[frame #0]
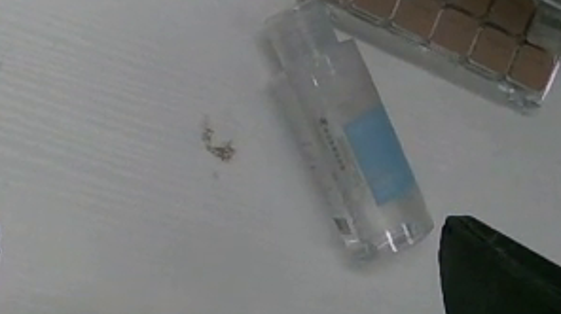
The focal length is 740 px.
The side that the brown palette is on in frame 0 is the right.
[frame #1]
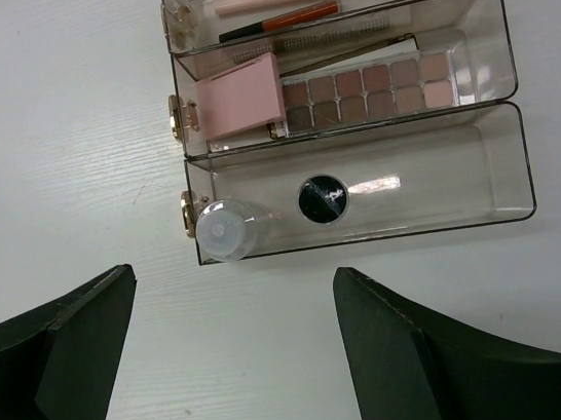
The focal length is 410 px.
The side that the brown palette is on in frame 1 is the right.
